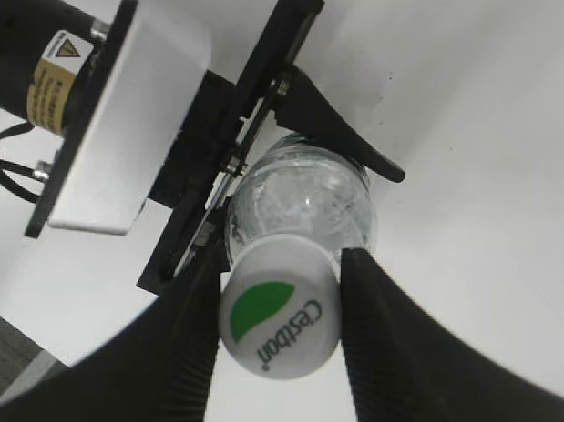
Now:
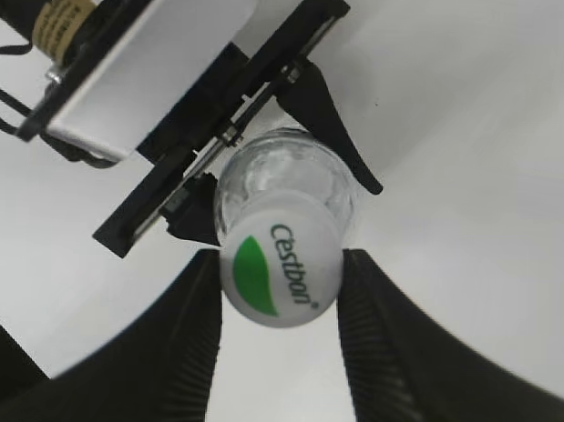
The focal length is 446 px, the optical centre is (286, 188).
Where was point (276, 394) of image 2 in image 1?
hidden
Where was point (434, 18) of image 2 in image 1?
out of view
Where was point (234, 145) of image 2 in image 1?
[240, 174]
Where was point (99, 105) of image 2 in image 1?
[89, 189]
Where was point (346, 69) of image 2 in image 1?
[341, 63]
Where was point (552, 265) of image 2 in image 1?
out of view
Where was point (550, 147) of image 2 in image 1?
out of view
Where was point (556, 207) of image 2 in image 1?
out of view
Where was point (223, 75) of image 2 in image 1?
[213, 112]
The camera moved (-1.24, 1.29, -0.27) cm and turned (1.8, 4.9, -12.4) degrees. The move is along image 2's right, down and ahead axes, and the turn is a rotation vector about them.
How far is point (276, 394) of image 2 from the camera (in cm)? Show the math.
Match in image 1: hidden, so can't triangulate
Estimated depth ≈ 30.3 cm
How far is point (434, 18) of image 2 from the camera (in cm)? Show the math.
Match in image 1: out of view, so can't triangulate
Estimated depth ≈ 26.1 cm
